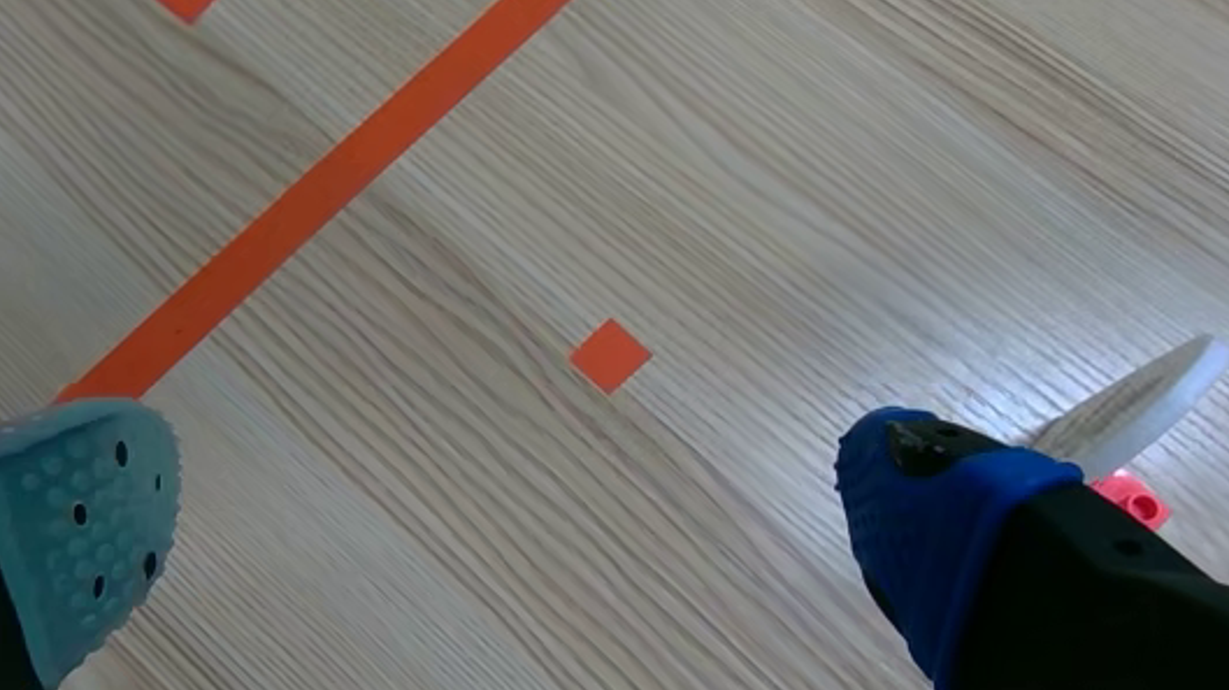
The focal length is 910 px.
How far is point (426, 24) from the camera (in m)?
0.335
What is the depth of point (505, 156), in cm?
31.9
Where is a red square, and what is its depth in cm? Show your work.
Pixel: (612, 351)
Opposite edges: (590, 377), (631, 336)
Span in pixels = sqrt((631 - 590)**2 + (377 - 336)**2) = 58 px
Real span ~ 1.9 cm
Distance from the camera = focal length * real span / span in pixels = 910 * 1.9 / 58 = 29.8 cm
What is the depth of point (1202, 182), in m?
0.308
